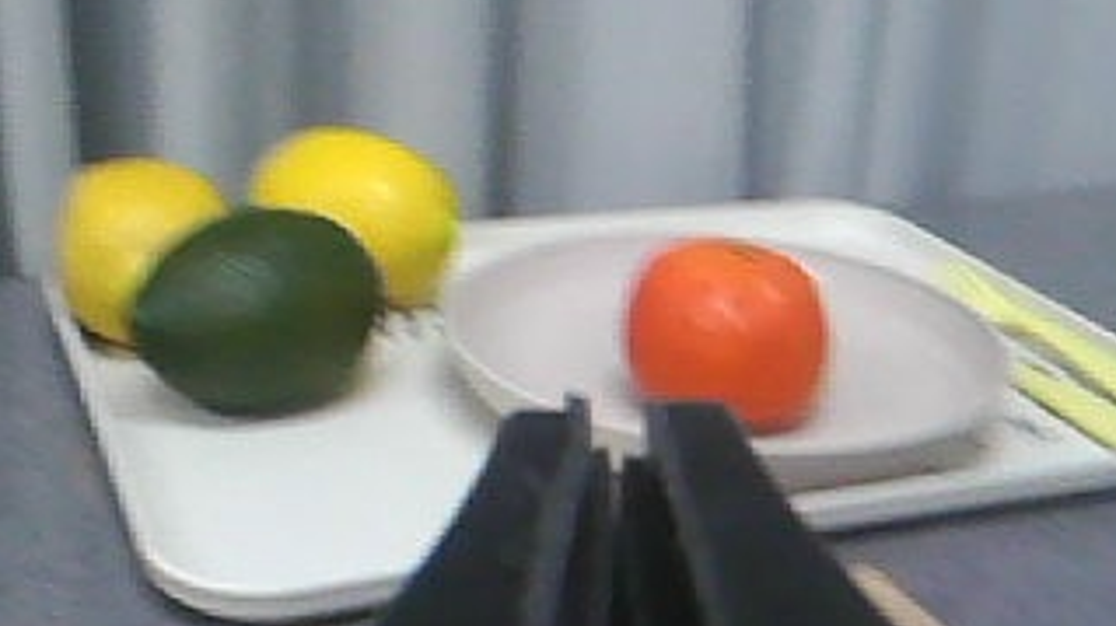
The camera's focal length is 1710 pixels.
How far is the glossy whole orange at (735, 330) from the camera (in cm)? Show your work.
True span ~ 6.8 cm
Edge pixels: (631, 297), (827, 360)
Span in pixels = sqrt((827 - 631)**2 + (360 - 297)**2) = 206 px
Depth = focal length * true span / span in pixels = 1710 * 6.8 / 206 = 56.4 cm
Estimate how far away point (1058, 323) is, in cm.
69.0
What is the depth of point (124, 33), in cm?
71.0
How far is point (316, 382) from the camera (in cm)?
56.0
